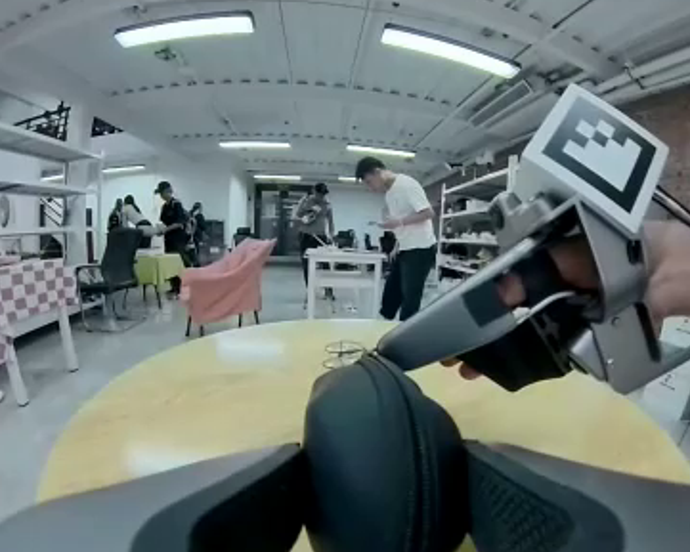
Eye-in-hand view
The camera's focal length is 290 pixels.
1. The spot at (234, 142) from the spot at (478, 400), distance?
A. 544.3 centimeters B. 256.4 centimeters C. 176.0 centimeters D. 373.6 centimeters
A.
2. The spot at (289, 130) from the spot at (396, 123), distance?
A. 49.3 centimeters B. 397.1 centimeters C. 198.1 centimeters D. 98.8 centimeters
C.
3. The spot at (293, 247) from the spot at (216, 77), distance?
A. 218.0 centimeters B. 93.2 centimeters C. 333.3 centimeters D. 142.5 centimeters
C.
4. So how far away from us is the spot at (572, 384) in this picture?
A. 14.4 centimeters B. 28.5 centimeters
B.
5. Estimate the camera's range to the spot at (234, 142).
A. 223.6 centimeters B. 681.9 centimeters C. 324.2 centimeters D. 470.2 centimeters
D.
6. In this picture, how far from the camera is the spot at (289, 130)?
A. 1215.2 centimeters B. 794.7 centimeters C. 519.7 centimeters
C.
